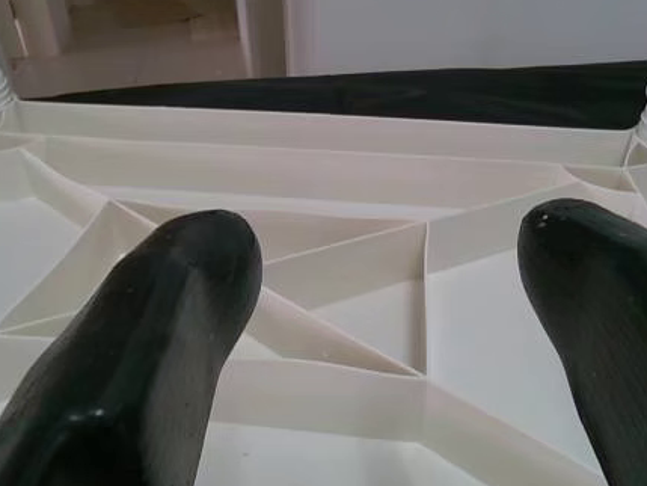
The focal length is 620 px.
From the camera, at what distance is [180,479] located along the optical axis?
0.073 m

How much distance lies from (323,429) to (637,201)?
0.698 feet

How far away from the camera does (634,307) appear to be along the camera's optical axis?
0.226 feet

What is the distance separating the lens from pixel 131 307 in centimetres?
6.8

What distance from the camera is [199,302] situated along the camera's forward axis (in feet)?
0.255

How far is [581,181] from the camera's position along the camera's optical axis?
1.089ft

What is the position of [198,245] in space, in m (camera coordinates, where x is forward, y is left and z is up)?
(0.084, 0.017, 0.000)

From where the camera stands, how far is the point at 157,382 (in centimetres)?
6.2

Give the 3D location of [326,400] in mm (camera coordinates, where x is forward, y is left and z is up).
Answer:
(220, -1, -55)

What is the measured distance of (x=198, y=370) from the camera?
78 mm

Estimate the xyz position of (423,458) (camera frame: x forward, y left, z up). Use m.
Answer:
(0.210, -0.033, -0.071)

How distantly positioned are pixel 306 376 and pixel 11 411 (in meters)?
0.161

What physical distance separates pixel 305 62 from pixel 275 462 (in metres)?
0.642

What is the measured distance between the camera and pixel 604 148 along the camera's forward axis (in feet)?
1.260

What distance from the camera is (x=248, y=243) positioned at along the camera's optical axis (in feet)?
0.314

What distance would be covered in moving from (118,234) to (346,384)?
0.525 ft

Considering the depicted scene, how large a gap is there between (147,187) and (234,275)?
0.317 m

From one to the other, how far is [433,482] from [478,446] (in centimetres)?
2.1
